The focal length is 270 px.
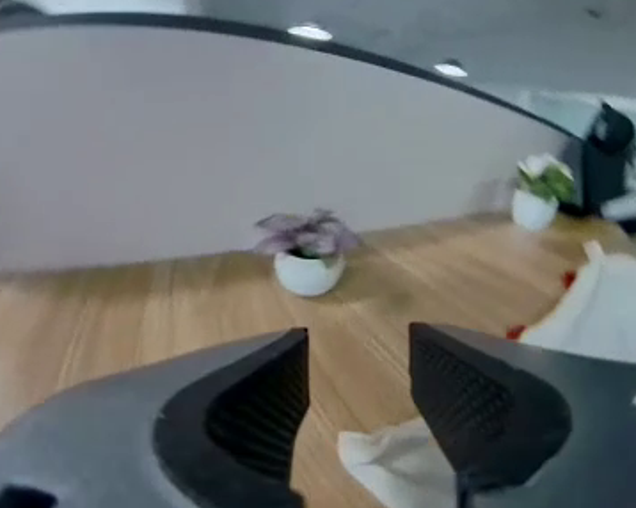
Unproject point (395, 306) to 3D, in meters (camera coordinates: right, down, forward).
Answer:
(0.071, 0.051, 0.247)

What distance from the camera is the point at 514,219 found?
47.2 centimetres

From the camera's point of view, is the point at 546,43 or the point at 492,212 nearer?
the point at 492,212

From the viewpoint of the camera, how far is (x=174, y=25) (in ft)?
0.601

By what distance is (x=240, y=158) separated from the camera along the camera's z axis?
0.274 metres

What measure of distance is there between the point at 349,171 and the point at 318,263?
15.9 centimetres

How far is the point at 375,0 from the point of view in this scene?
10.583 ft

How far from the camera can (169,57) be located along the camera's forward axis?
196 millimetres

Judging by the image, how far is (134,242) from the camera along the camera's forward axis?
27.0 cm

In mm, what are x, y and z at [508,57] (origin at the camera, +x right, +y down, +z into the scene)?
(3738, -3753, 3548)

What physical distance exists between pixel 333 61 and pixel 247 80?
4.00 inches

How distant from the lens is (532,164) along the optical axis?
407mm

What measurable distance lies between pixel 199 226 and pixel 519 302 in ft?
1.169

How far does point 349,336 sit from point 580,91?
6.450 meters

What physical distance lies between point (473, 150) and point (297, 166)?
0.344 m

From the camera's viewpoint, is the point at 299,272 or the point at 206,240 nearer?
the point at 299,272

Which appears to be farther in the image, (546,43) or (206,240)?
(546,43)

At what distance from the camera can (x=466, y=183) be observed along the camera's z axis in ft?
1.486

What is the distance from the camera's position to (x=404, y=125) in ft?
1.097

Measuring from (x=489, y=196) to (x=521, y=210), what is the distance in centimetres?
8.4

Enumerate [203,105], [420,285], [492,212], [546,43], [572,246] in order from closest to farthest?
1. [203,105]
2. [420,285]
3. [572,246]
4. [492,212]
5. [546,43]

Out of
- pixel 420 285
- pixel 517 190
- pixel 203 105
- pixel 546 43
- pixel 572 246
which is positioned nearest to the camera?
pixel 203 105

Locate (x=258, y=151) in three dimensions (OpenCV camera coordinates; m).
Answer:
(-0.067, -0.110, 0.278)
